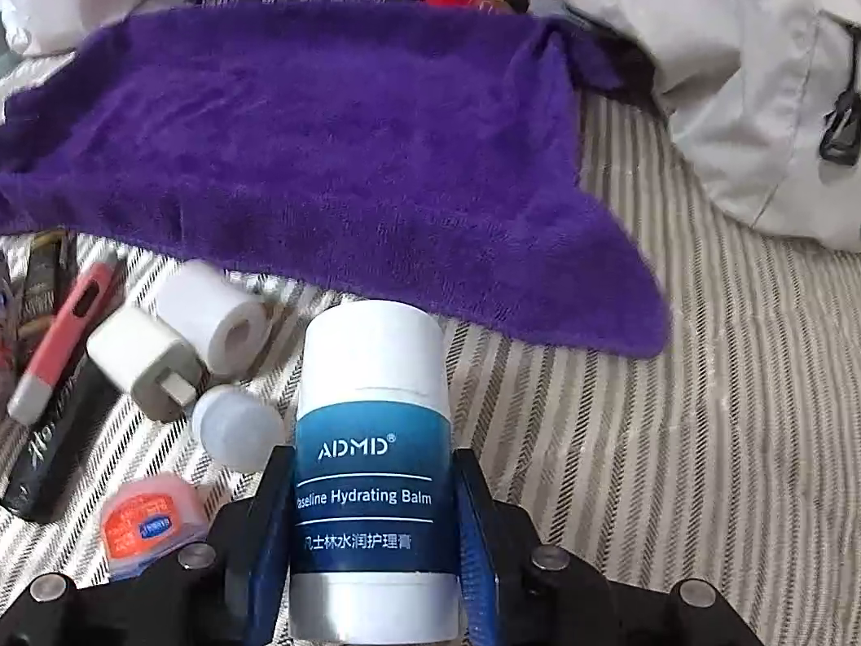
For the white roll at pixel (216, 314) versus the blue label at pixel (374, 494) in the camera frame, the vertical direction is up.
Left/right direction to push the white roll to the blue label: right.
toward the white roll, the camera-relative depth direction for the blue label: farther
